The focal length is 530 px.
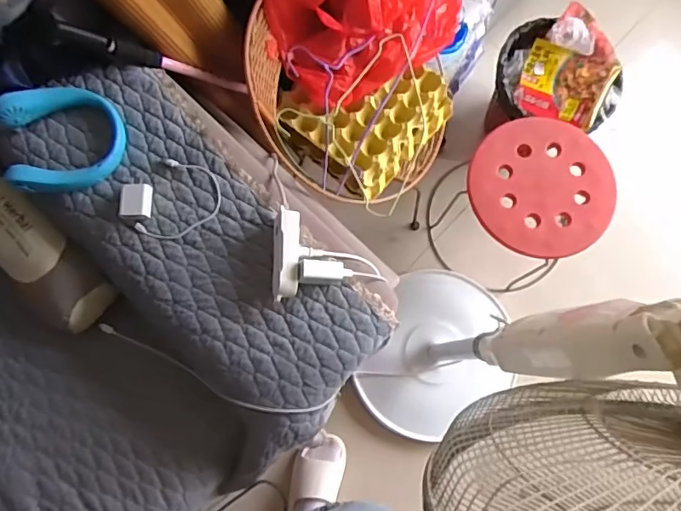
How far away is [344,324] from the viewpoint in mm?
826

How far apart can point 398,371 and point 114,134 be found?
832mm

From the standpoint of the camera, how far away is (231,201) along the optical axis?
0.857m

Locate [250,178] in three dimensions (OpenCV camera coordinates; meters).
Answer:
(-0.147, -0.126, 0.871)

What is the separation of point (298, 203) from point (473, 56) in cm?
79.7

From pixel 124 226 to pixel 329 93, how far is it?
0.475 meters

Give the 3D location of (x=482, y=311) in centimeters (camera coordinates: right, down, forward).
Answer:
(35.5, 13.9, 132.5)

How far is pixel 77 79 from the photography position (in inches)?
35.66

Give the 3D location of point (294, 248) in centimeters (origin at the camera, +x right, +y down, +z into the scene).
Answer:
(-6.9, -1.1, 80.8)

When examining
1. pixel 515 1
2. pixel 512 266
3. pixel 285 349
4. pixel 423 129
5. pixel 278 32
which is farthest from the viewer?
pixel 515 1

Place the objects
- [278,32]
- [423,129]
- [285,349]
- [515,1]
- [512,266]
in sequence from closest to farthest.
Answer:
[285,349] → [278,32] → [423,129] → [512,266] → [515,1]

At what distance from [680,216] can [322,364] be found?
156.6 centimetres

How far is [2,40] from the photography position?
31.44 inches

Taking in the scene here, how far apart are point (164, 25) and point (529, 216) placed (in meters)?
0.803

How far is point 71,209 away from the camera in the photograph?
2.800ft

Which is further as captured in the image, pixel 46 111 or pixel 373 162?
pixel 373 162

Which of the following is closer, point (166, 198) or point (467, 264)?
point (166, 198)

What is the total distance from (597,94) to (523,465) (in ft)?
3.488

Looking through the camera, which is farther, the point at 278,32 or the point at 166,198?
the point at 278,32

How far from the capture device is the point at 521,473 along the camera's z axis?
0.420 m

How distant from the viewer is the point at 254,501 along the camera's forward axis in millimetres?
1015

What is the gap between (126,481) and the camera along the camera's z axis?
0.895 meters

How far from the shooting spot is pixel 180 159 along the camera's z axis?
87.1 centimetres
